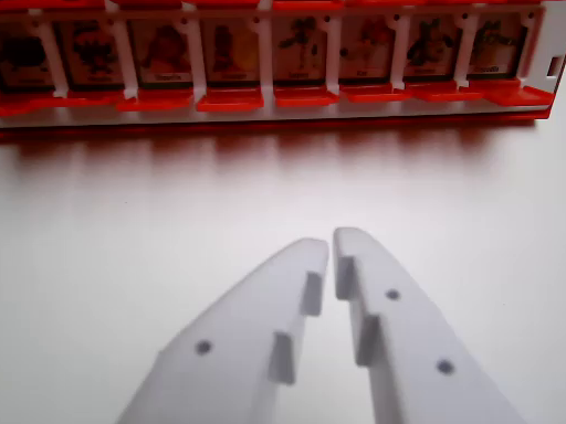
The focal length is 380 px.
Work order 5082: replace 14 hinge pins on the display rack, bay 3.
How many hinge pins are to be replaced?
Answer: The work order calls for 14 hinge pins to be replaced.
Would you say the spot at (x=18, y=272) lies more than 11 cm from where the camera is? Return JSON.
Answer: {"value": true}
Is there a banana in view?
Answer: No, there is no banana in view.
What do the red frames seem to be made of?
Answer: Glossy plastic
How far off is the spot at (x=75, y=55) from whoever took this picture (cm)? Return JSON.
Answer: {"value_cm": 17}
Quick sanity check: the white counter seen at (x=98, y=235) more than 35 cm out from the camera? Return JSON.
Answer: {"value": false}
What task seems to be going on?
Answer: Handling a picture-card guessing game
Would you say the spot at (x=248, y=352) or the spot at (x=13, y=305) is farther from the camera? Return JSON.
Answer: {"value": "spot at (x=13, y=305)"}
